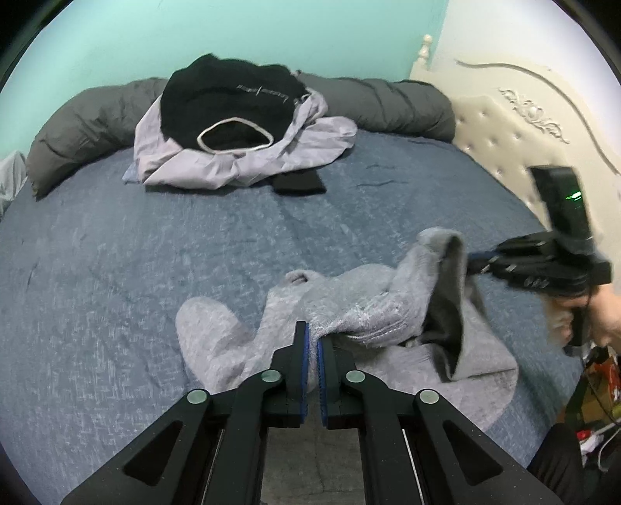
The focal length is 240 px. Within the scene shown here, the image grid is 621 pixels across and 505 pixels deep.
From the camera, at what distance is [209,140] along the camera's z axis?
41.5cm

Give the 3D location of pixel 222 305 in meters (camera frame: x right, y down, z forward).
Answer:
(-0.092, 0.043, 0.238)

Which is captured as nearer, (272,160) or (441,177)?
(272,160)

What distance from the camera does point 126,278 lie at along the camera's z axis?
281 mm

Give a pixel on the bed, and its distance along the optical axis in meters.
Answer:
[116, 253], 0.303 meters

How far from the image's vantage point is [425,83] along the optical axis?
0.780 m

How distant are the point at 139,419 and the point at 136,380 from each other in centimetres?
4.8

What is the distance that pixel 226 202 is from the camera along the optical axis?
41.8 centimetres

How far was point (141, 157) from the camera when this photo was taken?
1.222 ft

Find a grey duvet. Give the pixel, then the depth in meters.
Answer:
(387, 104), 0.737 meters

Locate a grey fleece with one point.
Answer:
[349, 311]

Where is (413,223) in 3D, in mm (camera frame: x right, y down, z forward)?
(217, -85, 465)

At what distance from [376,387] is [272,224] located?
35.7cm

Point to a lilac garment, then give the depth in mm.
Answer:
[272, 155], 448 mm

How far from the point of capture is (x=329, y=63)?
783mm

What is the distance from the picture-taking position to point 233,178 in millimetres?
424

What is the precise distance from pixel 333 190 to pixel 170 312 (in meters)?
0.392

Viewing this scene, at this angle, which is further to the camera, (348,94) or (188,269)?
(348,94)

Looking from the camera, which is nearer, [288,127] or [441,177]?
[288,127]

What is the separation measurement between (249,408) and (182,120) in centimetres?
56.0

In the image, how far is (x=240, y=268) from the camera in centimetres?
33.0
